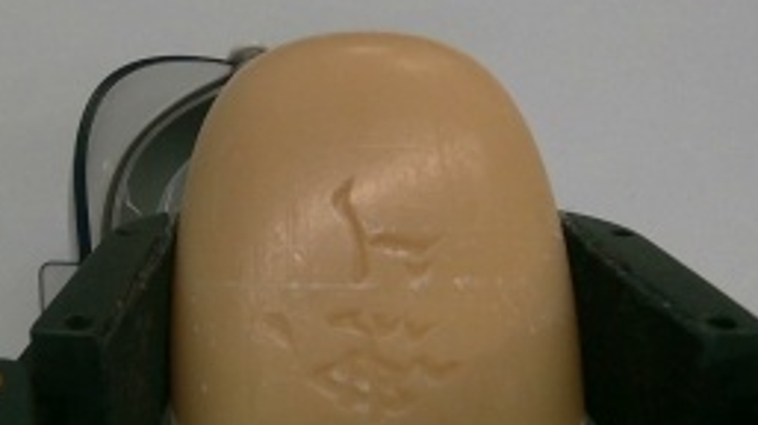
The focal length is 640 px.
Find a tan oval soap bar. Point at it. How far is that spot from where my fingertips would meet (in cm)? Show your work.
Where the fingertips would meet: pixel (352, 264), depth ~ 11.4 cm
Tan oval soap bar: pixel (379, 405), depth ~ 7.5 cm
Forward = object depth - fingertip depth = 7.5 - 11.4 = -3.9 cm
Right of the fingertips ~ 0.0 cm
Down from the fingertips ~ 1.4 cm
Straight-line distance = sqrt(forward**2 + right**2 + down**2) = sqrt((-3.9)**2 + 0.0**2 + 1.4**2) = 4.1 cm
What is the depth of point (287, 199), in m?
0.084
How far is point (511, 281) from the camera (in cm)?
8.2
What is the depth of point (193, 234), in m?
0.088
